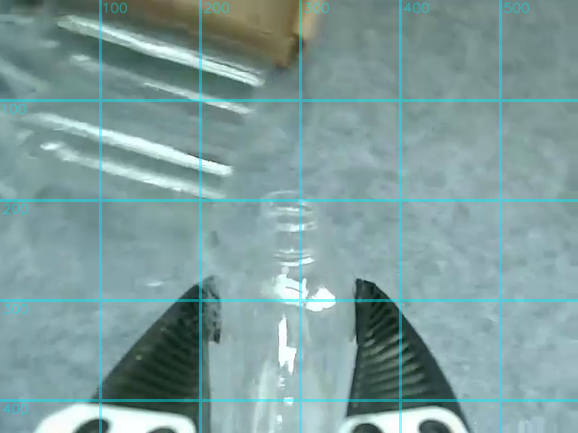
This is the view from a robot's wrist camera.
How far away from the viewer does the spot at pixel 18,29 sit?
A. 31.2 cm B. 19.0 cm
B

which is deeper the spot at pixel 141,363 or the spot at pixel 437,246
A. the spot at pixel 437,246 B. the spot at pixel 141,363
A

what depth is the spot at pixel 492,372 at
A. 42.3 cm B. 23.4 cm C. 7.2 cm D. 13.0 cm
B

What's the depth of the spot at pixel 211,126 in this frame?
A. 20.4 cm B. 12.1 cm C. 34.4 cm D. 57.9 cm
A

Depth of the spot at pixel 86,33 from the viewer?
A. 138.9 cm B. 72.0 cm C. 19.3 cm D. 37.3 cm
C

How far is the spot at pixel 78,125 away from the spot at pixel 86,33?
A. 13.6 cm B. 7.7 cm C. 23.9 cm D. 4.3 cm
D

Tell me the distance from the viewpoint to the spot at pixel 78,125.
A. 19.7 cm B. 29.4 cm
A

